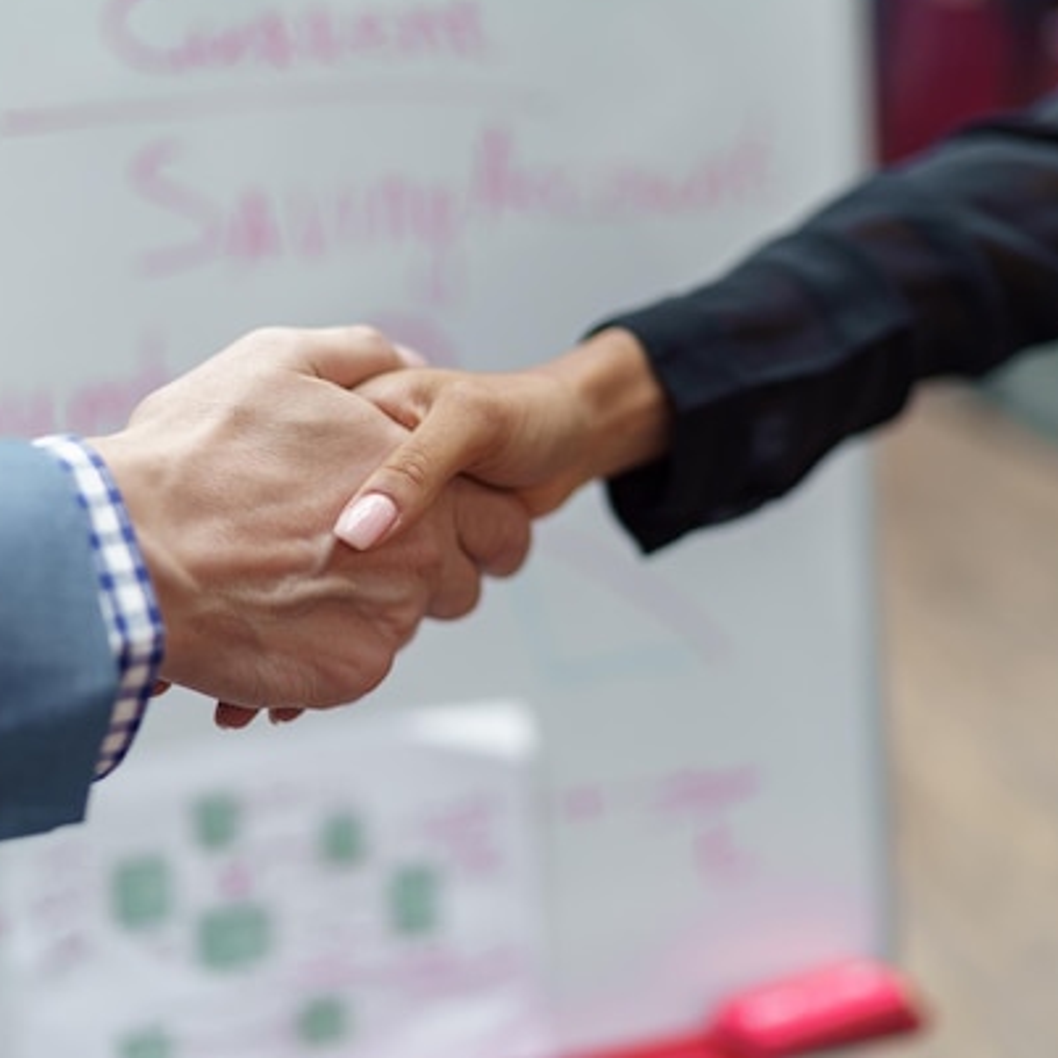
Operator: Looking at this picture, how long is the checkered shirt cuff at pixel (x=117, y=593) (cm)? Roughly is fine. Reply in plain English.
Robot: The longest side of the checkered shirt cuff at pixel (x=117, y=593) is approximately 9 cm.
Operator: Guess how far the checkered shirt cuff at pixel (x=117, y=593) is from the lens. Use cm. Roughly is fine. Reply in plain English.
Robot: The checkered shirt cuff at pixel (x=117, y=593) sits 77 cm from the camera.
